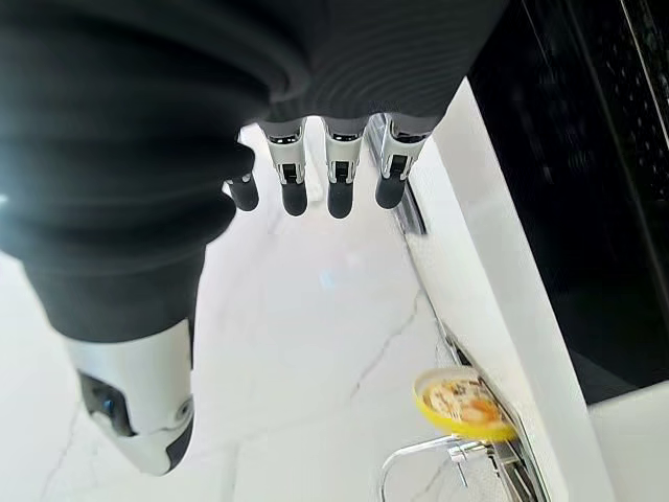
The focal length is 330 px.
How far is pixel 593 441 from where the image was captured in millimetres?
293

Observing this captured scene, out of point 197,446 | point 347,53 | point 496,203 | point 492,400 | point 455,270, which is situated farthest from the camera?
point 197,446

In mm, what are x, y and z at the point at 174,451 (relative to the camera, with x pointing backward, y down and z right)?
(-89, 50, -39)

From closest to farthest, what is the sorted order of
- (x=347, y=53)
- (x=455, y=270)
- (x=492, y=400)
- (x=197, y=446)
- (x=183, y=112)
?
(x=183, y=112), (x=347, y=53), (x=455, y=270), (x=492, y=400), (x=197, y=446)

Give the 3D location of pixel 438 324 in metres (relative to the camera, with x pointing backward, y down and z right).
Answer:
(-0.837, 0.147, 0.305)

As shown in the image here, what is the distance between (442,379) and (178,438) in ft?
1.976

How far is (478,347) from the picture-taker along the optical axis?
1.403ft

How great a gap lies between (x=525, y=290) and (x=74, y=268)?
11.74 inches

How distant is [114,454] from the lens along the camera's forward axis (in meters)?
0.996

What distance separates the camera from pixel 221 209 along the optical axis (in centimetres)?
7.0

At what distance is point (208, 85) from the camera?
52 mm

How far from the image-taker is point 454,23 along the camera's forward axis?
6.9 centimetres

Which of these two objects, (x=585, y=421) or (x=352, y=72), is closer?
(x=352, y=72)

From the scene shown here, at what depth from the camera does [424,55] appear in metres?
0.075

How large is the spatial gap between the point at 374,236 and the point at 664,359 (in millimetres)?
584

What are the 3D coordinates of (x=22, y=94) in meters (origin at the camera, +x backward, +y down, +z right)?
(-0.039, -0.021, -0.035)

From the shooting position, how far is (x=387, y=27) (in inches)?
2.66

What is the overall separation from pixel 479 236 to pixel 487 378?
10.87 inches

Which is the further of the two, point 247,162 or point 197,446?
point 197,446

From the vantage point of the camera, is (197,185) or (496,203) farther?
(496,203)

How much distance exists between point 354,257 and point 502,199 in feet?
2.003

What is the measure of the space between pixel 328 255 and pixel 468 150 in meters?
0.632

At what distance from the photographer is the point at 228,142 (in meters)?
0.063
